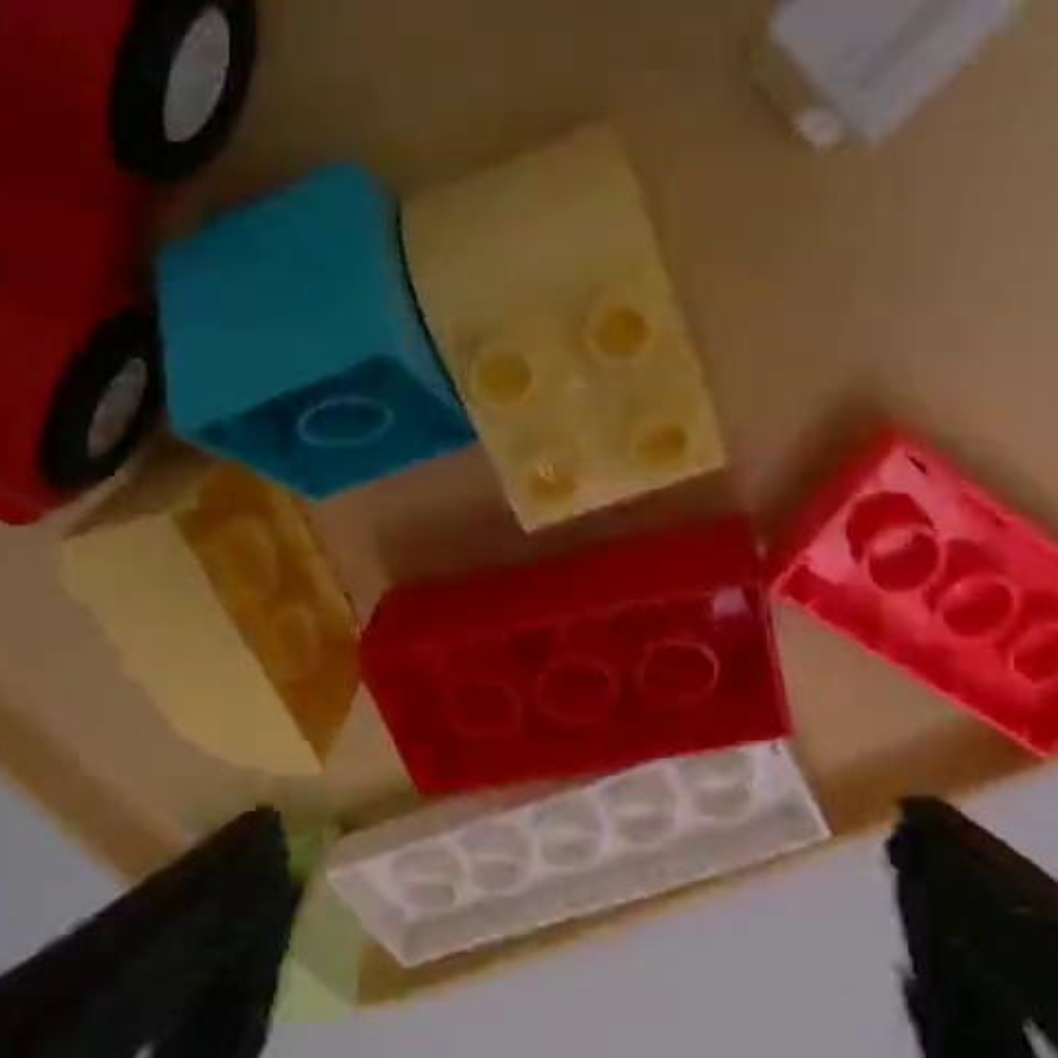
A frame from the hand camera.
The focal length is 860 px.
### Determine the length of the yellow block at (199,567).
49 millimeters.

### Would a 10 millimeters slot accommodate the yellow block at (199,567) widthwise? True or false?
False.

### Compute the depth of the broad red block at (624,651) in camera coordinates.
135 millimeters.

### Need the broad red block at (624,651)'s length.
63 millimeters.

### Can you estimate how wide the broad red block at (624,651) actually is?
36 millimeters.

